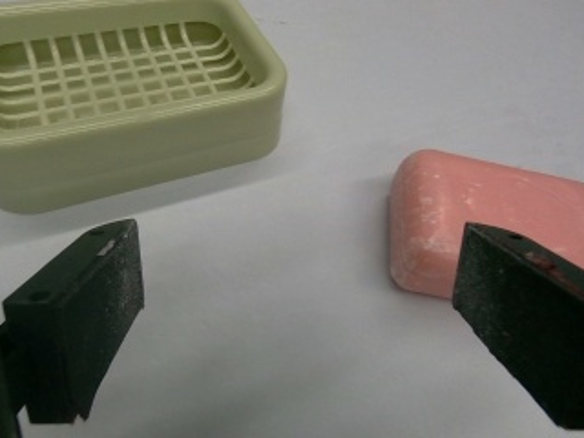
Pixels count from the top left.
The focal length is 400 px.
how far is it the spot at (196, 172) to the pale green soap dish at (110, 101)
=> around 1.8 inches
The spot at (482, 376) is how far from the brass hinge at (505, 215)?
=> brass hinge not found
